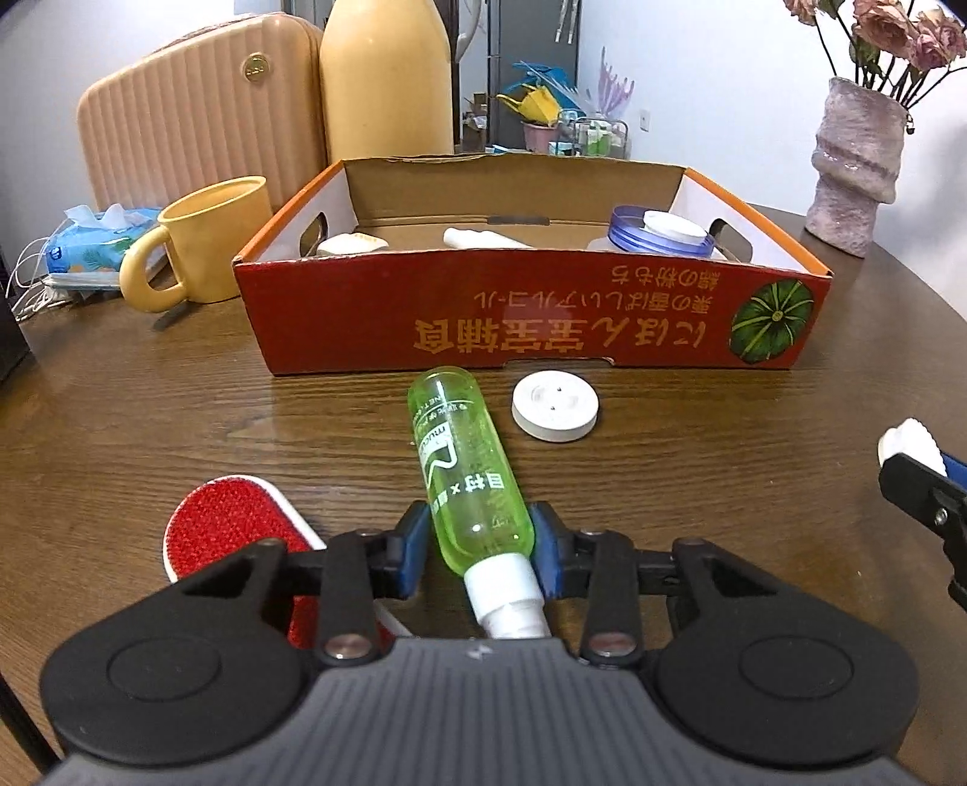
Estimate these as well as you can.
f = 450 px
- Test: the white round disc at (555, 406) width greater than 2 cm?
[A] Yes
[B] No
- A
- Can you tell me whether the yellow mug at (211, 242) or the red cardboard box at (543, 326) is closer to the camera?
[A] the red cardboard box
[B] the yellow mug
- A
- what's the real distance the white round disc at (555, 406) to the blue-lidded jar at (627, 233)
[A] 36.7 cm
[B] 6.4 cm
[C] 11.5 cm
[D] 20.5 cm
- C
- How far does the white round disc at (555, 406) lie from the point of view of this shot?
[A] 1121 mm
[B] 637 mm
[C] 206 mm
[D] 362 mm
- C
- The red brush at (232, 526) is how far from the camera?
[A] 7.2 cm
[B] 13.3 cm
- B
